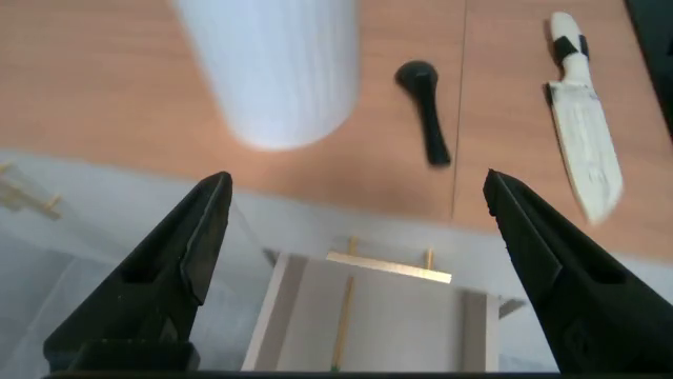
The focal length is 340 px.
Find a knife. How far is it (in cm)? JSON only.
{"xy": [583, 132], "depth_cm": 33.7}
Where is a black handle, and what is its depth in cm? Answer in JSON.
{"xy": [419, 75], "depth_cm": 36.9}
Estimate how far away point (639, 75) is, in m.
0.400
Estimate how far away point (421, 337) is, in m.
0.628
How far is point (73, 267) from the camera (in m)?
1.148
